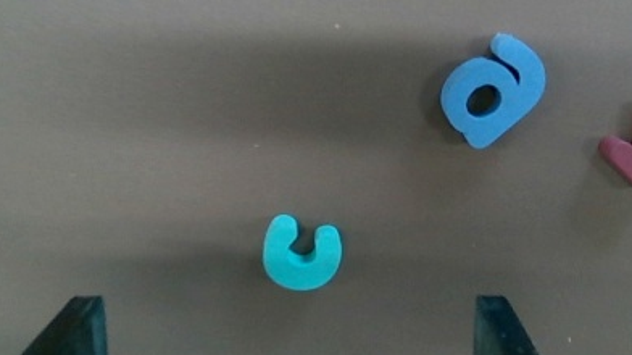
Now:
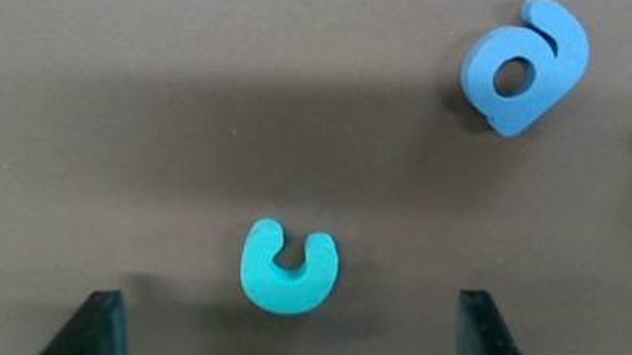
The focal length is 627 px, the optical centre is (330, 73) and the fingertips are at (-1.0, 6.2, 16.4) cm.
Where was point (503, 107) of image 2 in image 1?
[475, 125]
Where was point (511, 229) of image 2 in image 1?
[484, 221]
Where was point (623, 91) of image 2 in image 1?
[576, 107]
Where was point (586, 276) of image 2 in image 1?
[545, 258]
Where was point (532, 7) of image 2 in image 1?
[499, 43]
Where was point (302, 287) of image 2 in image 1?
[313, 269]
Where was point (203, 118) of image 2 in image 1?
[230, 136]
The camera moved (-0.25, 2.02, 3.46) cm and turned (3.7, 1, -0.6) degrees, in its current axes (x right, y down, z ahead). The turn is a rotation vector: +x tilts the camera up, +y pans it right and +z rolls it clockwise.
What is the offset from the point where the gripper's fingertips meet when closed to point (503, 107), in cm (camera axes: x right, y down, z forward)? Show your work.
In image 1: (475, 125)
Lens distortion: small
Without the rotation = (475, 125) rotated by (-3.7, -1, 0.6) degrees = (464, 167)
Shift in y = 167 - 107 = 60 px
Pixels from centre = 167 - 73 = 94 px
Depth = (focal length × move down - pixels from centre × move ahead) / shift = (627 × 2.02 - 94 × 3.46) / 60 = (1266.54 - 325.24) / 60 = 941.3 / 60 = 15.7 cm
Right of the camera = (x - centre x) × depth / focal length = (503 - 330) × 15.7 / 627 = 4.3 cm
Down from the camera = (y - centre y) × depth / focal length = (107 - 73) × 15.7 / 627 = 0.9 cm
Offset = (right, down, depth) - fingertips = (4.3, 0.9, 15.7) - (-1.0, 6.2, 16.4) = (5.3, -5.3, -0.7) cm
Between the fingers? no
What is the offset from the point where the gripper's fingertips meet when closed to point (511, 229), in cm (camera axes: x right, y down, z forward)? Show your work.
In image 1: (484, 221)
Lens distortion: small
Without the rotation = (484, 221) rotated by (-3.7, -1, 0.6) degrees = (473, 265)
Shift in x = 473 - 511 = -38 px
Pixels from centre = 473 - 330 = 143 px
Depth = (focal length × move right - pixels from centre × move ahead) / shift = (627 × (-0.25) - 143 × 3.46) / (-38) = (-156.75 - 494.78) / (-38) = -651.53 / (-38) = 17.1 cm
Right of the camera = (x - centre x) × depth / focal length = (511 - 330) × 17.1 / 627 = 4.9 cm
Down from the camera = (y - centre y) × depth / focal length = (229 - 73) × 17.1 / 627 = 4.3 cm
Offset = (right, down, depth) - fingertips = (4.9, 4.3, 17.1) - (-1.0, 6.2, 16.4) = (5.9, -1.9, 0.7) cm
Between the fingers? no
